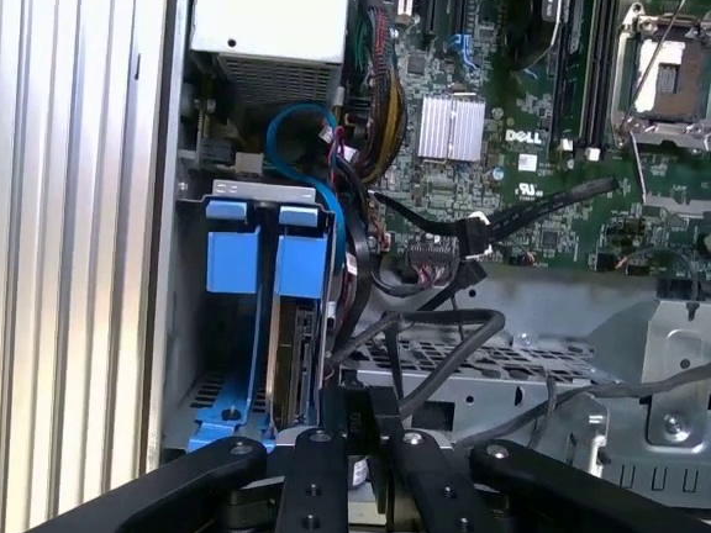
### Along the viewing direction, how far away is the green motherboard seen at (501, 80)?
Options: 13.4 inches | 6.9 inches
13.4 inches

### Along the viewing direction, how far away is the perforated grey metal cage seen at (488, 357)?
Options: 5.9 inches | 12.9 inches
12.9 inches

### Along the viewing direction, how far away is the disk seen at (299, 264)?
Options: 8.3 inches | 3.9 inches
8.3 inches

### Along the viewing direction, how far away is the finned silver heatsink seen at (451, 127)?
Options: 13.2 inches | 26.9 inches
13.2 inches

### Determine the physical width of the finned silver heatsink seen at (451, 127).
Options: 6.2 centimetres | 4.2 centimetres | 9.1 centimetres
4.2 centimetres

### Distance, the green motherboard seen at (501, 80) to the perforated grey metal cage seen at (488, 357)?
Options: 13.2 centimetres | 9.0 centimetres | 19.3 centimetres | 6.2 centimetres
19.3 centimetres

